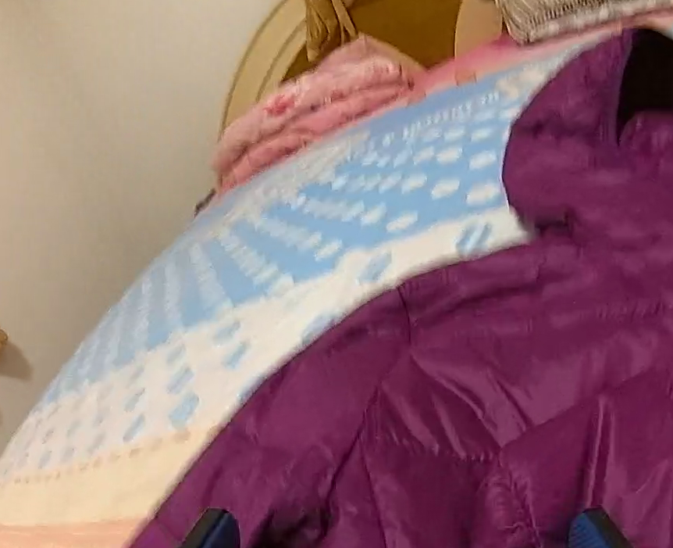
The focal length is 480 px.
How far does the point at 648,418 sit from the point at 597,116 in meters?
0.272

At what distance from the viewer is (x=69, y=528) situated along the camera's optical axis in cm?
30.2

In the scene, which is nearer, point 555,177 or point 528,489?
point 528,489

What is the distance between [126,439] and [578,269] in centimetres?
36.0

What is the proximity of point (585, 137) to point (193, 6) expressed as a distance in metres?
1.783

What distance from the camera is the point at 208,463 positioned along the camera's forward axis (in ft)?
0.670

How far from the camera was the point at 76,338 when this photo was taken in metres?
1.685

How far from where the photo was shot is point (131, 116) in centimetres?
193.0

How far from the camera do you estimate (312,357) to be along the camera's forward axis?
23.0 centimetres

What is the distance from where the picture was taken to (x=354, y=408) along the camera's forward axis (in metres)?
0.167

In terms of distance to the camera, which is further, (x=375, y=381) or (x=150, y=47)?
(x=150, y=47)

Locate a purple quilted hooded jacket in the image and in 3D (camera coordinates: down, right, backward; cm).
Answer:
(630, 391), at (3.1, 8.5, -11.8)

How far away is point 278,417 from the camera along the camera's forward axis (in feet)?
0.649

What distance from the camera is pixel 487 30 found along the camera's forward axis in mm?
1370

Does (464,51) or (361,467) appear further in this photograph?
(464,51)

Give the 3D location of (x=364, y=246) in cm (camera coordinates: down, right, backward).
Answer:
(-2.3, 2.4, -41.1)

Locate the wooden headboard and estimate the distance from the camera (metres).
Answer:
[419, 1], 1.391 metres

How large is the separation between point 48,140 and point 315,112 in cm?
134.9

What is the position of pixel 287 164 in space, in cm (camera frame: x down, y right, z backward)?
(-25.3, -11.5, -108.8)
